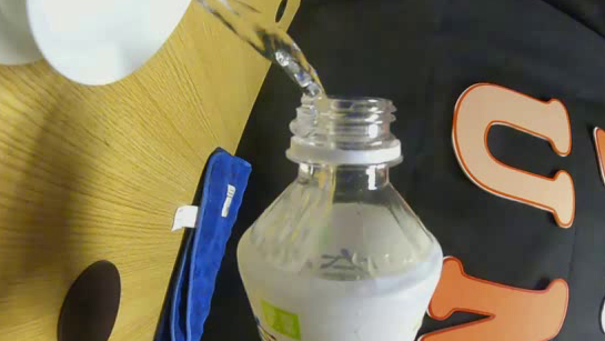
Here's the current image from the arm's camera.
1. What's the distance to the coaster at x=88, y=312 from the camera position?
about 22.1 cm
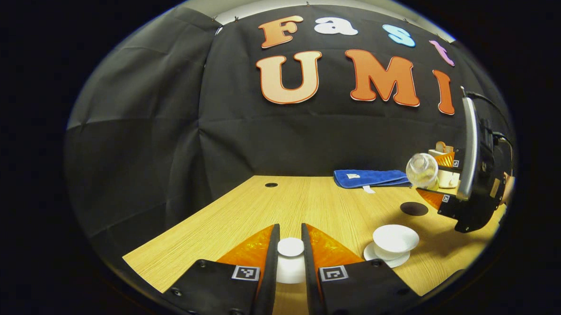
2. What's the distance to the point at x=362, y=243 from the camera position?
about 22.7 cm
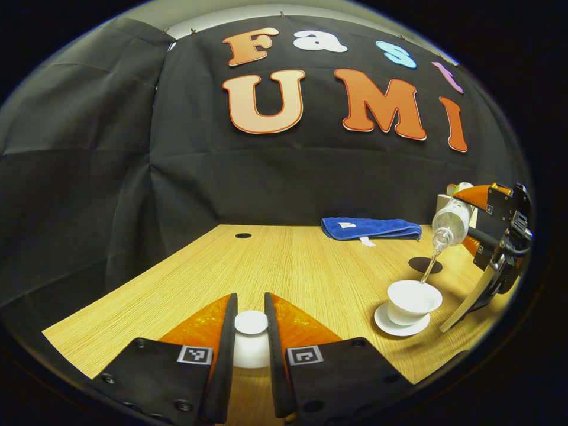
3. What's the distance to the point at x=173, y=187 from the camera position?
about 64.1 cm
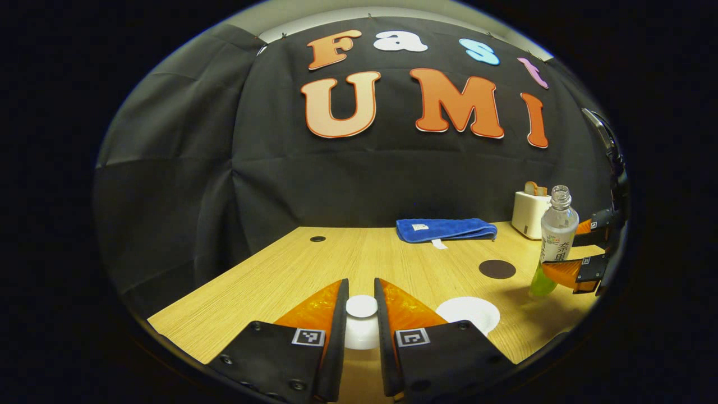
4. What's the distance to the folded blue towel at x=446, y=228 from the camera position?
about 57.2 cm
